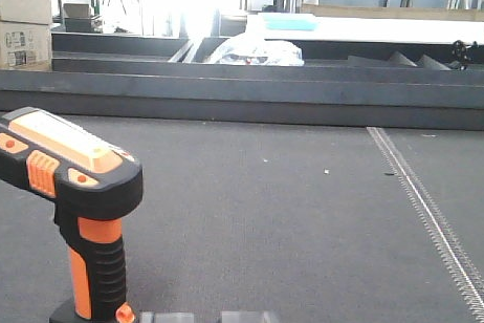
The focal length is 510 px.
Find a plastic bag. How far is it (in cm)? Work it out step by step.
Position in the image: (243, 49)
Edge pixels: (218, 48), (300, 50)
Span in the image = √((300 − 218)² + (50 − 48)²) = 82 px
Physical span ≈ 25.9 cm
Depth = focal length × physical span / span in the image = 510 × 25.9 / 82 = 161.1 cm
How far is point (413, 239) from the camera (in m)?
0.592
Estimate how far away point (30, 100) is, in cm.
96.2
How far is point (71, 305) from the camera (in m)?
0.438
